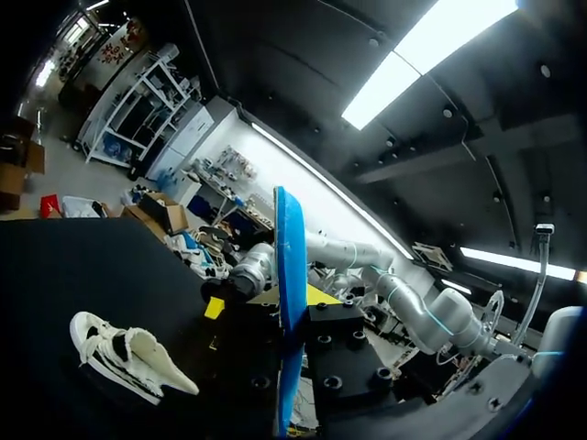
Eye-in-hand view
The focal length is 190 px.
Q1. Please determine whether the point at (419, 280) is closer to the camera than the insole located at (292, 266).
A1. Nope.

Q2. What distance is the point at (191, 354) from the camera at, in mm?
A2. 304 millimetres.

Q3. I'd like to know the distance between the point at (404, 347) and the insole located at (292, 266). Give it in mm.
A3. 6534 millimetres.

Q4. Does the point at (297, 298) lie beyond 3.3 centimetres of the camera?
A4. Yep.

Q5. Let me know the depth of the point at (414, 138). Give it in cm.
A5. 250.6 centimetres.

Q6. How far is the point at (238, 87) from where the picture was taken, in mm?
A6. 4152 millimetres.

